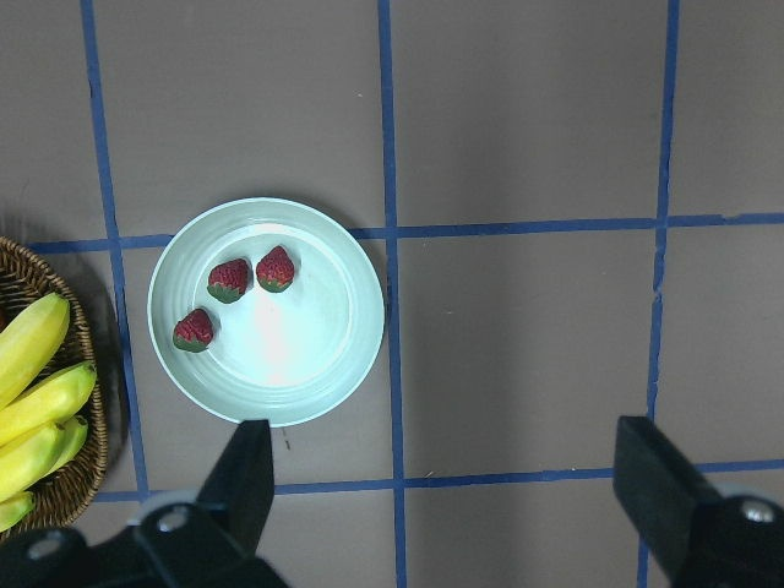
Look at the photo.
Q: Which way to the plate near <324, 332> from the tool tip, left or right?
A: left
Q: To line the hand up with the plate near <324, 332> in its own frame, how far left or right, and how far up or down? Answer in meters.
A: 0.09 to the left and 0.07 down
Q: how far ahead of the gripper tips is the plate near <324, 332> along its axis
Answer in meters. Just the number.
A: 0.34
